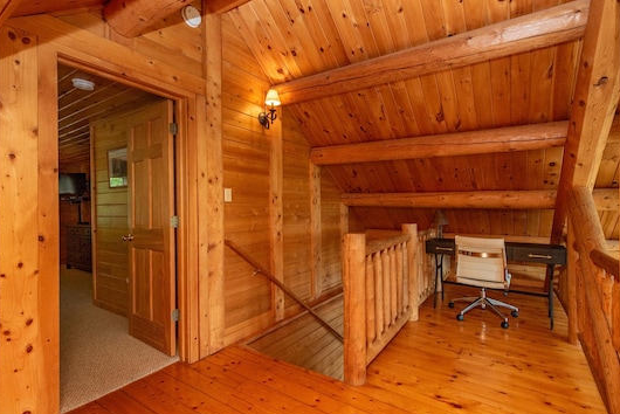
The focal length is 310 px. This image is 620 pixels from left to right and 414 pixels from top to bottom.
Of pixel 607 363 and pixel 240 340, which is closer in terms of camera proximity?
pixel 607 363

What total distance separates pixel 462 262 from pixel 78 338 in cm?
375

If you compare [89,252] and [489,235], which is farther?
[89,252]

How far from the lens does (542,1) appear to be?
1995 millimetres

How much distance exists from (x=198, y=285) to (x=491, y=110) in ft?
9.67

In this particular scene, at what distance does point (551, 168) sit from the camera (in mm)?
3012

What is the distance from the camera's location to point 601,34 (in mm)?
1699

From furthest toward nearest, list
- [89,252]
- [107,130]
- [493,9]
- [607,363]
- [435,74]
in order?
[89,252] → [107,130] → [435,74] → [493,9] → [607,363]

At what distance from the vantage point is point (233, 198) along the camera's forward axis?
9.07 feet

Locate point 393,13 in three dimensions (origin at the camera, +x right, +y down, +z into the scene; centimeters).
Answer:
(64, -147, 235)

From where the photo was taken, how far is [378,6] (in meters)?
2.34

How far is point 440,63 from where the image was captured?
2377 mm

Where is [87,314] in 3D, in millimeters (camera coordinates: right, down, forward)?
(-2561, 1237, 3654)

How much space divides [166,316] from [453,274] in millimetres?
3996

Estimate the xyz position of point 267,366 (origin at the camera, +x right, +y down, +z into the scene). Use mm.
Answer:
(-315, 1195, 2304)

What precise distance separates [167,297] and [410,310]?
220cm

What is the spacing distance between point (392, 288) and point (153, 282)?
2019 mm

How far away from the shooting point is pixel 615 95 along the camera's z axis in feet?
6.33

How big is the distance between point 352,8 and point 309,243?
8.11ft

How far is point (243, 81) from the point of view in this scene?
9.57 feet

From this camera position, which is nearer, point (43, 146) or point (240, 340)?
point (43, 146)

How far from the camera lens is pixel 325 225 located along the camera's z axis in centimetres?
424

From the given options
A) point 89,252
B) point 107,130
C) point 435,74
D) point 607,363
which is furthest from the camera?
point 89,252
